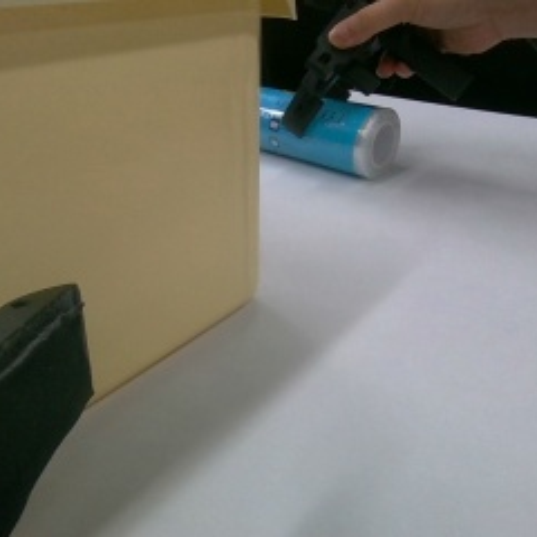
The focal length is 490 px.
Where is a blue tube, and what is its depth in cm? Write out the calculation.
Pixel: (350, 144)
Opposite edges: (321, 165), (332, 101)
Apparent size = sqrt((332 - 321)^2 + (165 - 101)^2) = 65 px
Actual size ≈ 5.4 cm
Distance from the camera = focal length * actual size / apparent size = 490 * 5.4 / 65 = 40.7 cm
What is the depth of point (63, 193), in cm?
15.8
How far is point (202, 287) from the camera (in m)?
0.228
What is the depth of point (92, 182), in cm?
16.5
